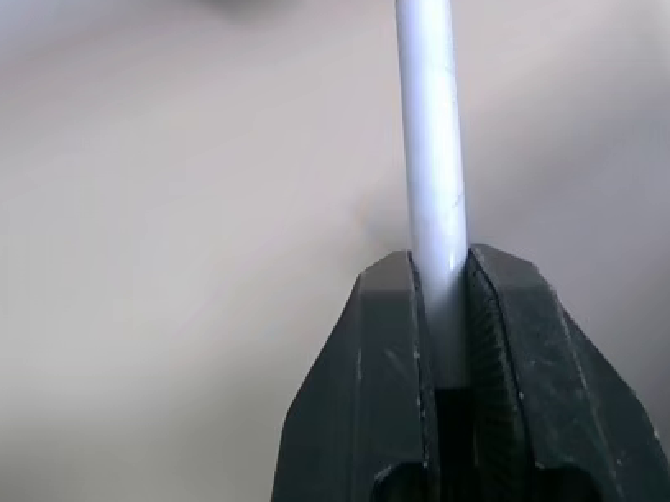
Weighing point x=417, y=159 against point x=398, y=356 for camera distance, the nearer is point x=398, y=356.
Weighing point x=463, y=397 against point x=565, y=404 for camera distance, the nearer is point x=565, y=404.
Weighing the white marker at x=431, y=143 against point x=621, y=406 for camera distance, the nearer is point x=621, y=406.
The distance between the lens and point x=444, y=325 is 8.7 centimetres.
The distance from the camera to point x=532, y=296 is 7.4 centimetres.
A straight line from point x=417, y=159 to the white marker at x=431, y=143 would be 0.3 centimetres long.
